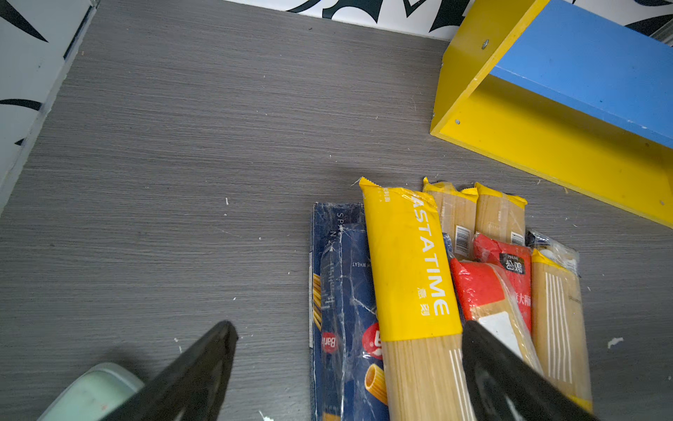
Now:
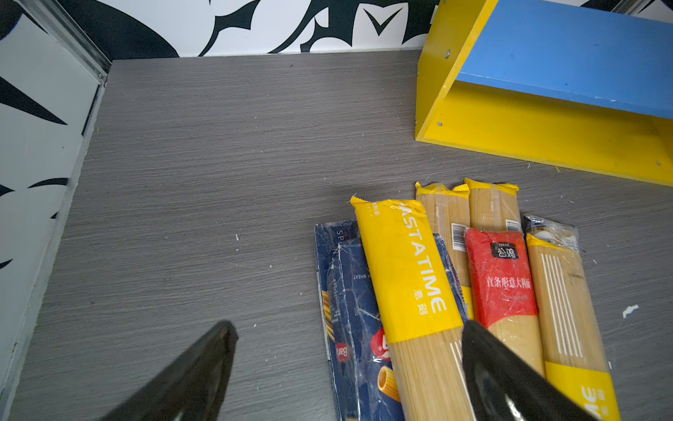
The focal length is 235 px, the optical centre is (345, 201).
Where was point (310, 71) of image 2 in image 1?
[329, 39]
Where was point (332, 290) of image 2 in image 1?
[326, 274]
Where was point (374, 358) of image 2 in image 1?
[364, 354]
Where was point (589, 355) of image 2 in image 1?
[576, 381]
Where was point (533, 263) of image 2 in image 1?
[535, 281]
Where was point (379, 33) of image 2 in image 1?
[407, 14]
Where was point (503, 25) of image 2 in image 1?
[545, 27]
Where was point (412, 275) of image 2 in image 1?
[418, 272]
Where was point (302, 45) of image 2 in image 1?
[324, 10]
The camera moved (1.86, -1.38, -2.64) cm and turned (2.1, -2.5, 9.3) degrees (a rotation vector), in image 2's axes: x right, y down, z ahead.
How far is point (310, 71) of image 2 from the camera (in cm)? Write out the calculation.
Match in image 1: (329, 39)
Lens distortion: small, but non-square pixels can throw off triangulation
Estimated depth ≈ 49.6 cm
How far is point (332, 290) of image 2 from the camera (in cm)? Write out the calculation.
Match in image 1: (326, 274)
Lens distortion: small
With the camera's turn undone = (326, 274) rotated by (-2.1, 2.5, -9.3) degrees = (349, 285)
Parallax in x = 349 - 332 = 17 px
Pixels from centre = 349 - 345 = 4 px
Depth = (focal length × move right - pixels from centre × move ahead) / parallax = (235 × 1.86 - 4 × (-2.64)) / 17 = (437.1 - (-10.56)) / 17 = 447.66 / 17 = 26.3 cm
